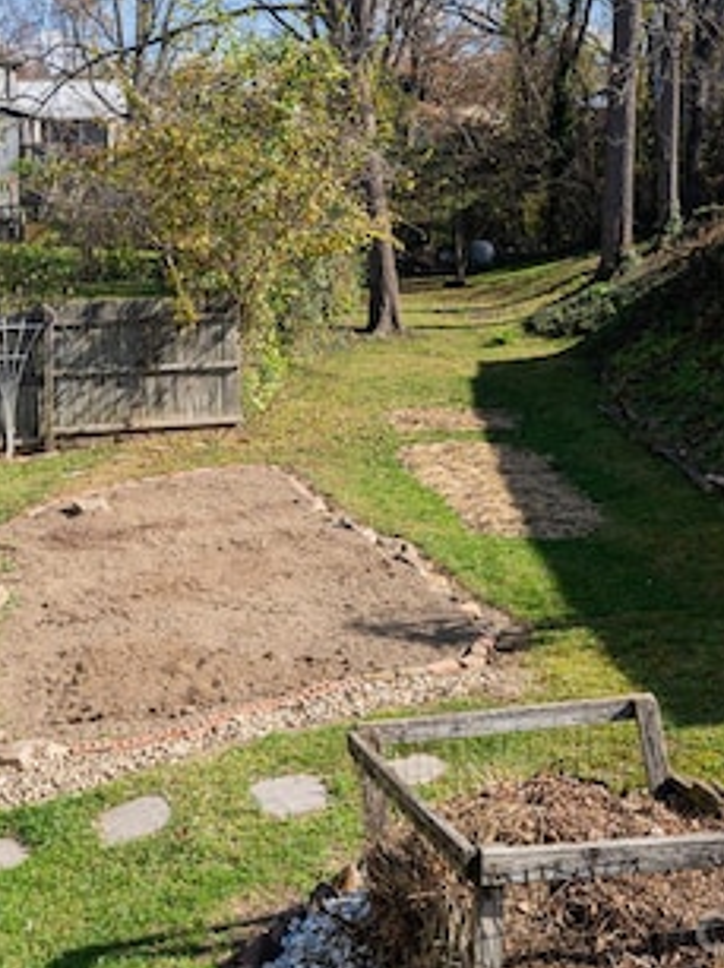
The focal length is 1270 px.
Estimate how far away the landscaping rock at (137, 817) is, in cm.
523.4
